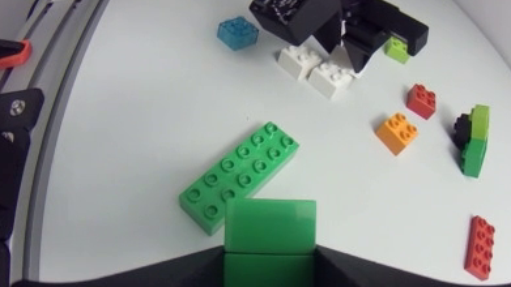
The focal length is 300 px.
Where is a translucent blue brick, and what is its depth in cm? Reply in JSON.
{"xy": [237, 30], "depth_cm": 28.2}
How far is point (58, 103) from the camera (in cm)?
19.7
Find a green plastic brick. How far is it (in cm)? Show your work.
Position in the image: (237, 176)
Edges: (223, 158), (255, 192)
Apparent size = sqrt((255 - 223)^2 + (192 - 158)^2) = 47 px
True size: about 3.3 cm
Depth = focal length * true size / apparent size = 300 * 3.3 / 47 = 21.1 cm
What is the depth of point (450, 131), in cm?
32.4
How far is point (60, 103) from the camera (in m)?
0.202
